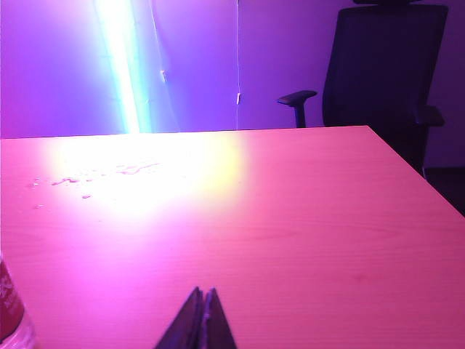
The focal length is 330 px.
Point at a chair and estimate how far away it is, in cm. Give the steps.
Pixel: (385, 73)
Edges: (324, 83), (429, 86)
Size in the image = sqrt((429 - 324)**2 + (86 - 83)**2) = 105 px
Physical size ~ 45.2 cm
Depth = focal length * physical size / size in the image = 330 * 45.2 / 105 = 142.1 cm
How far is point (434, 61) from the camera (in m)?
1.300
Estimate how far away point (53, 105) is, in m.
1.880
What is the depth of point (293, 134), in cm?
68.4
